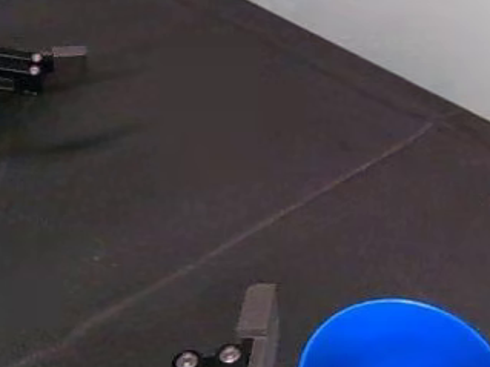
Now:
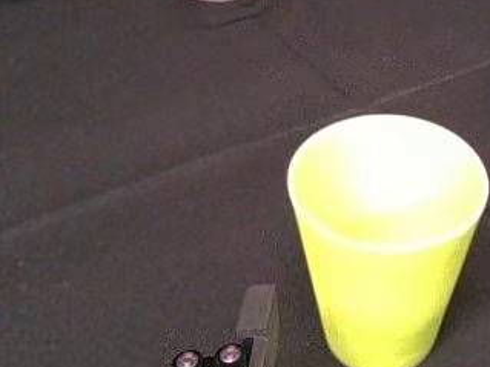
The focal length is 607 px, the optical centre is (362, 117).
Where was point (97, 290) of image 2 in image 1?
out of view
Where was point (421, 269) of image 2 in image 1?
out of view
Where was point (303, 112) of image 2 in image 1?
out of view
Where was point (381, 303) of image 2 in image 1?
out of view
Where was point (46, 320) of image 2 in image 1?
out of view
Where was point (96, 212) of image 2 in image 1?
out of view
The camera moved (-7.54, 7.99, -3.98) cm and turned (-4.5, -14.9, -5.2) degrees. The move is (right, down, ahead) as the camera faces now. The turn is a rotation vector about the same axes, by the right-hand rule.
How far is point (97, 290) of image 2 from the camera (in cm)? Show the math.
In image 1: out of view, so can't triangulate
Depth ≈ 25.3 cm
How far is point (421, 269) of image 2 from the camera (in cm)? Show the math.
In image 1: out of view, so can't triangulate
Depth ≈ 17.5 cm
